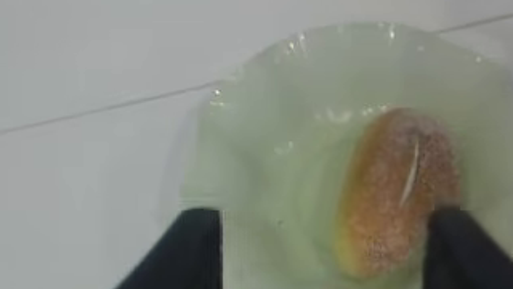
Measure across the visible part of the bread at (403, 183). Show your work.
Physical span ≈ 10.2 cm
Edge pixels: (373, 274), (426, 116)
Span in pixels = √((426 − 373)² + (274 − 116)²) = 167 px
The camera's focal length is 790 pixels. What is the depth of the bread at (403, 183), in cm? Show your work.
Depth = focal length × physical span / span in pixels = 790 × 10.2 / 167 = 48.3 cm
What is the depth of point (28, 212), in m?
0.548
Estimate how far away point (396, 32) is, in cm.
55.4
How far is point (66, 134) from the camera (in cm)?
59.0
